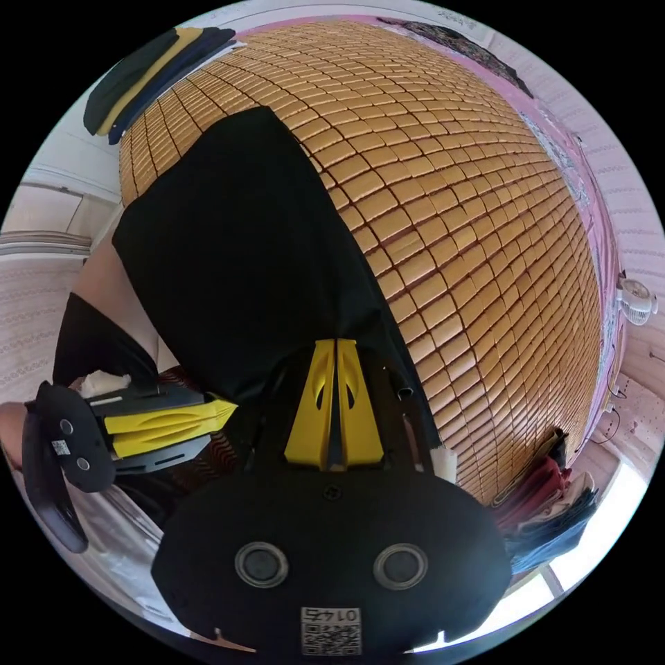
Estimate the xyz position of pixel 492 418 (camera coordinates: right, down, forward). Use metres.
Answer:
(0.325, 0.160, 0.301)

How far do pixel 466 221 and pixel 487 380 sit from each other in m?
0.272

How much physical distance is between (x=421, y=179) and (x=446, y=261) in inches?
5.15

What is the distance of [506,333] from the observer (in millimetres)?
271

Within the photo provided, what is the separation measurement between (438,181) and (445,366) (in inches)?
11.40

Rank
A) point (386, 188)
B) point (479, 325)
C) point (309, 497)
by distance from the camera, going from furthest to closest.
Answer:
point (479, 325) → point (386, 188) → point (309, 497)

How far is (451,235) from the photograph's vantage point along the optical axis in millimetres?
233

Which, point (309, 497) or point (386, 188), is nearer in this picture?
point (309, 497)

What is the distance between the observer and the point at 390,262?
9.23 inches

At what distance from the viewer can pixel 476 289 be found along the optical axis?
0.252 m

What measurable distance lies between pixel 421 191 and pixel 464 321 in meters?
0.203

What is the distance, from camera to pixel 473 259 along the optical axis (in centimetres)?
24.3

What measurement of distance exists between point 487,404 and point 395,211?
1.207 ft

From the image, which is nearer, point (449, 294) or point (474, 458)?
point (449, 294)

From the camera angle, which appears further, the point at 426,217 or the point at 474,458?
the point at 474,458

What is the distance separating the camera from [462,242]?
9.26 inches

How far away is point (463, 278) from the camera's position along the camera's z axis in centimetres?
24.6

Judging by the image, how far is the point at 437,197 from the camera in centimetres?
21.9

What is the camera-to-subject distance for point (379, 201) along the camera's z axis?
21.6cm

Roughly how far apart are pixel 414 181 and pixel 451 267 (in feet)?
0.458

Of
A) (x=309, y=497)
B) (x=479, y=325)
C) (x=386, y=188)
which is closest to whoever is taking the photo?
(x=309, y=497)

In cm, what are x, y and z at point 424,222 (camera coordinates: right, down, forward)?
(12.5, -16.3, 22.5)

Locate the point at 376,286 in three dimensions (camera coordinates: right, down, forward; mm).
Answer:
(53, -68, 238)
